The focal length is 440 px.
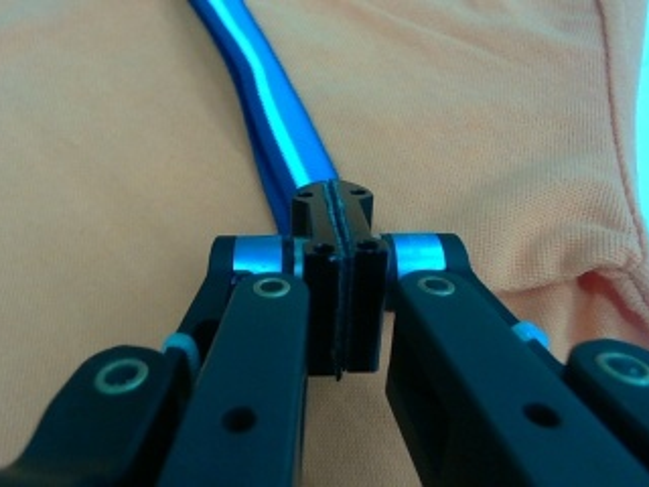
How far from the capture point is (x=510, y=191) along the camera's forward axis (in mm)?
122

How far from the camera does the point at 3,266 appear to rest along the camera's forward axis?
0.105 meters

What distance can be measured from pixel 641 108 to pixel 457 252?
11.5cm

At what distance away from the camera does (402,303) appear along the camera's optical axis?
2.96 inches

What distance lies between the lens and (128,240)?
11.1cm

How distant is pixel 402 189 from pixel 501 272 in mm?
33

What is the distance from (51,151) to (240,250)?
7.6 centimetres

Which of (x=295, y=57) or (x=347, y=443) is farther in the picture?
(x=295, y=57)

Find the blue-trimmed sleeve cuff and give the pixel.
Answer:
(278,122)

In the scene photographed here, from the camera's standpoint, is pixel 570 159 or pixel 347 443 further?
pixel 570 159

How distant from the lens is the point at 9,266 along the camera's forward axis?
105mm

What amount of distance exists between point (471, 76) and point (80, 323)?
0.134 m

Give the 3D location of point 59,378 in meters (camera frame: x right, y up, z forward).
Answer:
(-0.060, -0.031, 0.095)

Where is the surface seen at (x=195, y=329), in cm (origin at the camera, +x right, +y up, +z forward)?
(-2.2, -1.4, 7.2)

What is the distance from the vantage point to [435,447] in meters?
0.067

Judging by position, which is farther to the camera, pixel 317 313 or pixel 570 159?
pixel 570 159

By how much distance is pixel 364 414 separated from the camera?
0.324ft

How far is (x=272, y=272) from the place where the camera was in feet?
0.262
